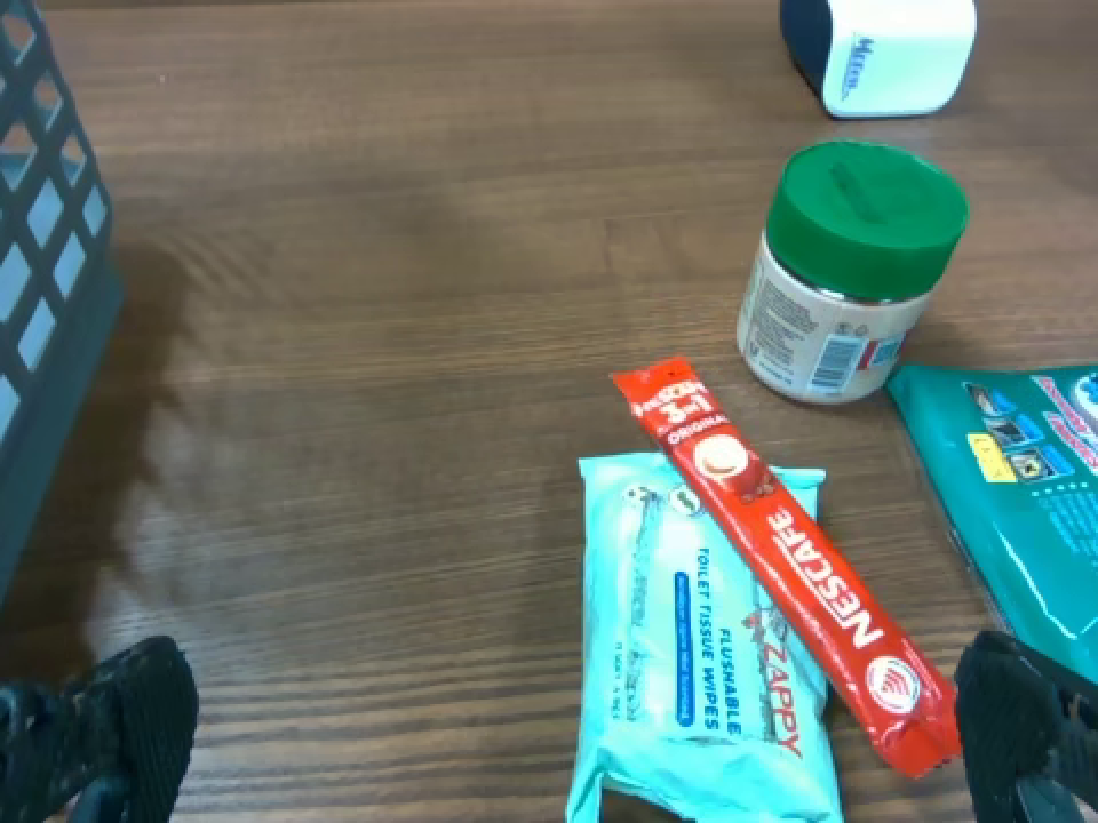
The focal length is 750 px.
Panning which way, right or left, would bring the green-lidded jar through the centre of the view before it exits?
Right
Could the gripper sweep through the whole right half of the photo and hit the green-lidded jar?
Yes
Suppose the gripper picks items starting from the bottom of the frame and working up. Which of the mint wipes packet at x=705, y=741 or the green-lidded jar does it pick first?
The mint wipes packet
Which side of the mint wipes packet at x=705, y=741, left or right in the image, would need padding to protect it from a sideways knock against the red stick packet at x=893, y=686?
Right
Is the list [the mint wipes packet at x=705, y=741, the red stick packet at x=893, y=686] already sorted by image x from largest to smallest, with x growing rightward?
No
